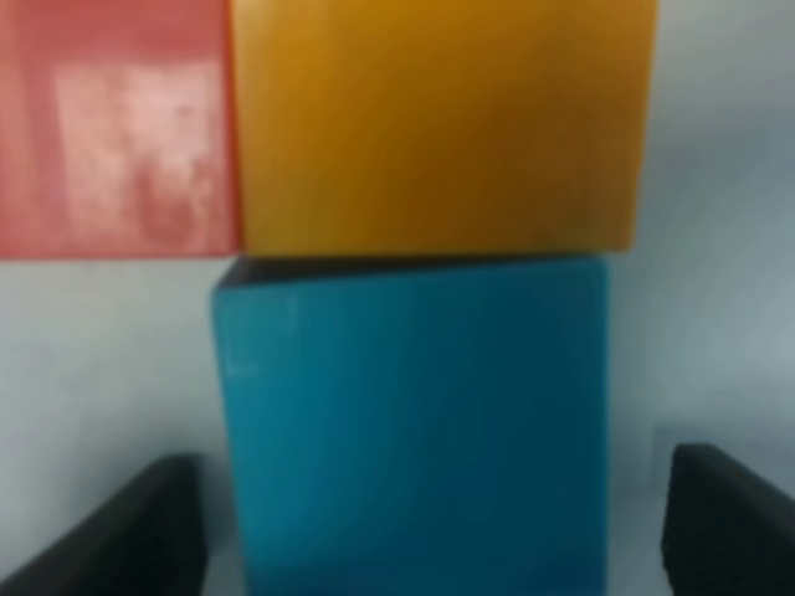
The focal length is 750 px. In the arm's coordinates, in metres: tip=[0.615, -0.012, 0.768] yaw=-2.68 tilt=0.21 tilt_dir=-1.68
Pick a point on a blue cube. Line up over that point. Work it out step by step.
Blue cube: at (416, 422)
Spot straight below the gripper: (415, 487)
Offset right in the picture: about -0.004 m
Offset up in the picture: about 0.021 m
Picture right, in the arm's axes = (cos(yaw), sin(yaw)) = (cos(-2.68), sin(-2.68)) = (-0.895, -0.445)
Picture up, in the arm's axes = (-sin(yaw), cos(yaw)) = (0.445, -0.895)
Move = offset right * picture right + offset up * picture up = -0.004 * (-0.895, -0.445) + 0.021 * (0.445, -0.895) = (0.013, -0.017) m
Goal = tip + move = (0.615, -0.012) + (0.013, -0.017) = (0.628, -0.029) m
Length of the move = sqrt(0.013^2 + (-0.017)^2) = 0.021 m
Lined up before moving (within 0.02 m)? 0.021 >= 0.02, so no
